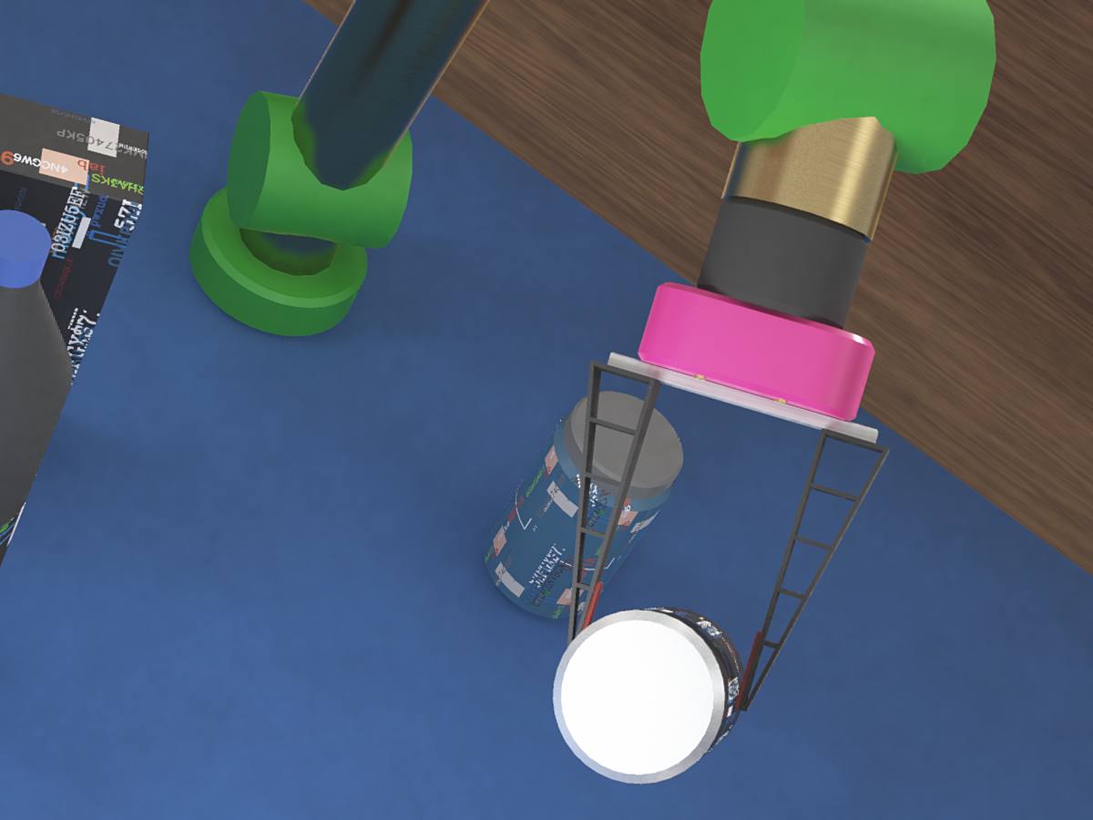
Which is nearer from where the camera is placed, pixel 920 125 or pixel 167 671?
pixel 920 125

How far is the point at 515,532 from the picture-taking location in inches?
52.81

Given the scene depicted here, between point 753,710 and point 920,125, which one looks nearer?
point 920,125

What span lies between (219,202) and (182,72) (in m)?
0.161

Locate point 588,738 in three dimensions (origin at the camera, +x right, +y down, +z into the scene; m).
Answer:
(0.016, 0.125, 0.876)

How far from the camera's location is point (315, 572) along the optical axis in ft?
4.343

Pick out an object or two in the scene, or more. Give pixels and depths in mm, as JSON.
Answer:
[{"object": "jar", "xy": [550, 506], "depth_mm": 1310}]

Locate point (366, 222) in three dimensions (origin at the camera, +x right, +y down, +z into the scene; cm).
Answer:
(-10.8, -11.3, 138.5)

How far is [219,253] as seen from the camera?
1.411 metres

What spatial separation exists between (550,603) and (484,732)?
0.315 ft

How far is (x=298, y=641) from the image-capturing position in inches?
50.66

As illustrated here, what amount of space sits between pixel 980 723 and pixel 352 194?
1.702 feet

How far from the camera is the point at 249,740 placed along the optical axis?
123.1cm

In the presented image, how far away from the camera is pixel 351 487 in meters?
1.377

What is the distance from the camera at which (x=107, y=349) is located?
1.371m

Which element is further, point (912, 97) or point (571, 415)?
point (571, 415)

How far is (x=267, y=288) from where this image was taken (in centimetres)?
140.7

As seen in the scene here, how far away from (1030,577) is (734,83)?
733mm
